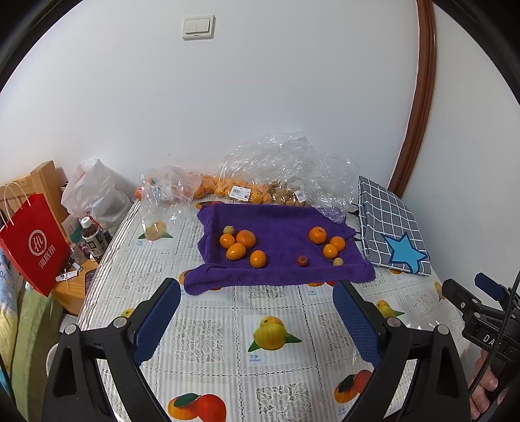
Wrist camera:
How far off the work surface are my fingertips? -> Roughly 20.7 cm.
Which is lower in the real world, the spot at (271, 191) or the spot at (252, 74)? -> The spot at (271, 191).
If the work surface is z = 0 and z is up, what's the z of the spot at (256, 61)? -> Roughly 40.5 cm.
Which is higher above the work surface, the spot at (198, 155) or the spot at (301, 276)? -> The spot at (198, 155).
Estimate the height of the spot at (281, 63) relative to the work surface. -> Roughly 40.9 cm.
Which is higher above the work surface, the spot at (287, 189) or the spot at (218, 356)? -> The spot at (287, 189).
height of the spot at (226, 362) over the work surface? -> Roughly 0.0 cm.
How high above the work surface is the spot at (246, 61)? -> Roughly 40.2 cm.
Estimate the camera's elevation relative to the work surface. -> Roughly 31.6 cm.
